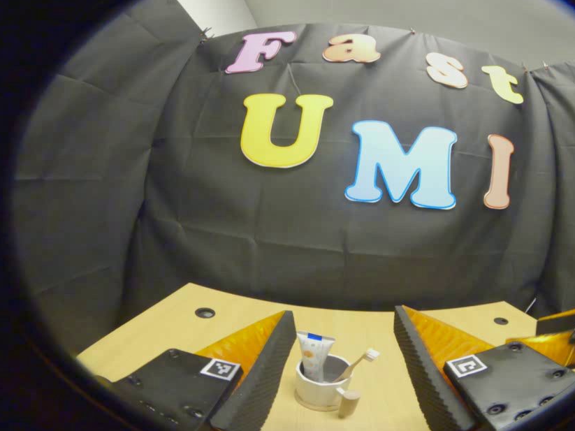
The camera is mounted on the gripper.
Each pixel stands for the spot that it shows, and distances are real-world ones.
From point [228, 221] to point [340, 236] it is 446 millimetres.
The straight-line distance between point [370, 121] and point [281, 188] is 451 millimetres.
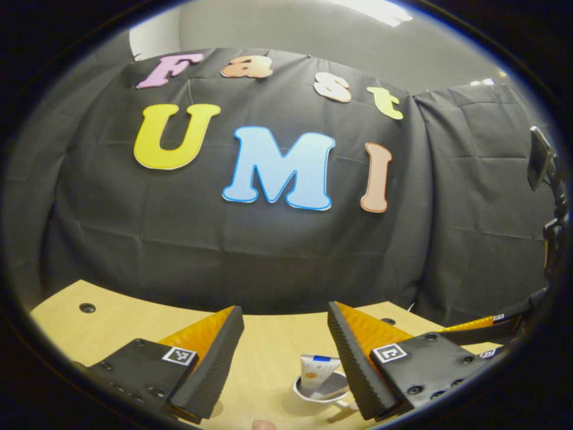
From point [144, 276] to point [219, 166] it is 568 millimetres.
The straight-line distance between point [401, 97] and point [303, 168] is 1079 millimetres.
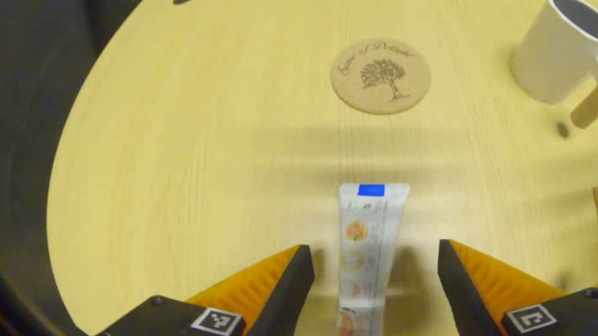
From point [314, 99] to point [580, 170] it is 260 millimetres.
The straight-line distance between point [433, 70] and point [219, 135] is 207 millimetres.
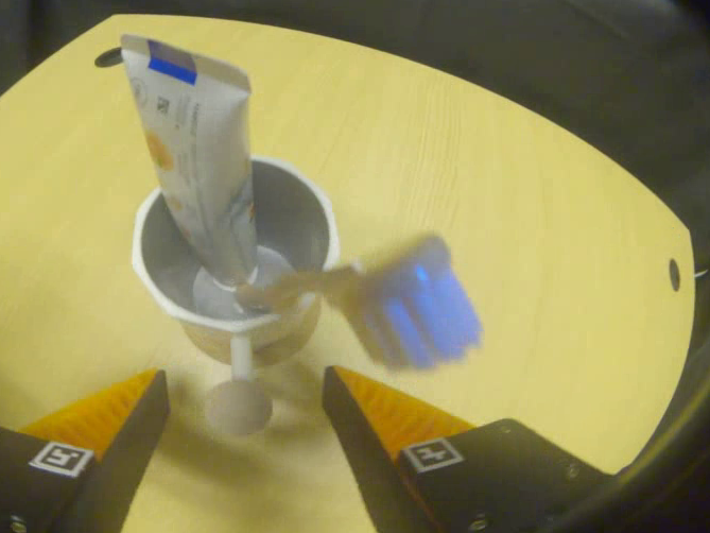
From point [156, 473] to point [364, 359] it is 167 millimetres.
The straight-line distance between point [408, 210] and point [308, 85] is 179 millimetres.
